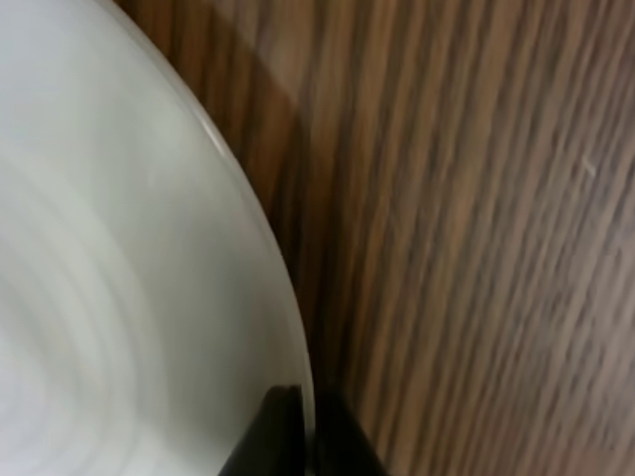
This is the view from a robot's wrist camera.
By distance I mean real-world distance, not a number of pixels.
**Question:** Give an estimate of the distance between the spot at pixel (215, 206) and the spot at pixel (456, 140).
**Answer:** Approximately 0.044 m.

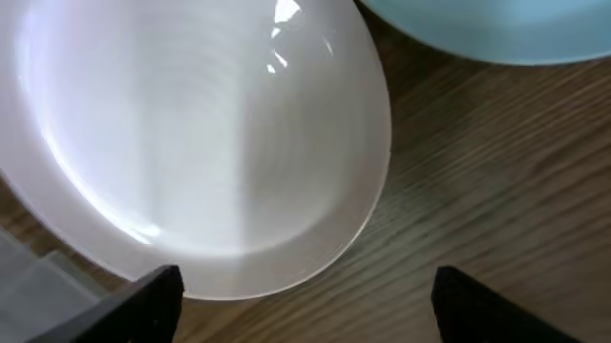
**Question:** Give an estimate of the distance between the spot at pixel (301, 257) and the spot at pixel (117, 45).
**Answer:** Approximately 0.147 m.

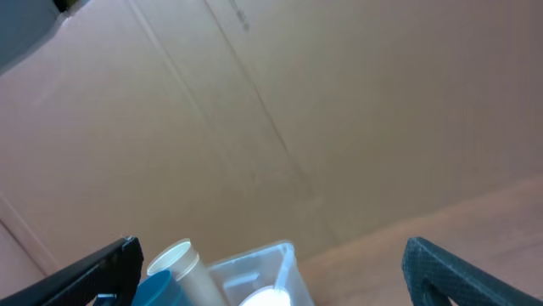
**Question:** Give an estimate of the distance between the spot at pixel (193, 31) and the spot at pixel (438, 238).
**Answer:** Approximately 0.636 m.

